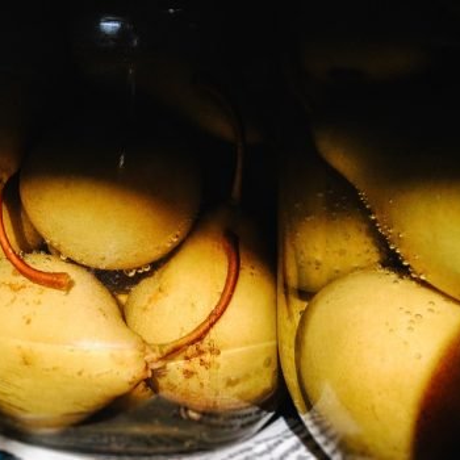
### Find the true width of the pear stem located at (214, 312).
0.004 meters

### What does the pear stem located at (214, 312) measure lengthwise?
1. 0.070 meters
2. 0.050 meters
2

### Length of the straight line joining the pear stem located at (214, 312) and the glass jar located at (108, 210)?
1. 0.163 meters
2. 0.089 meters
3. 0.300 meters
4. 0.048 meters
4

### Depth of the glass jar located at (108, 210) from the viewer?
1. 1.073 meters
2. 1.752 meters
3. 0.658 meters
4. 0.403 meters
4

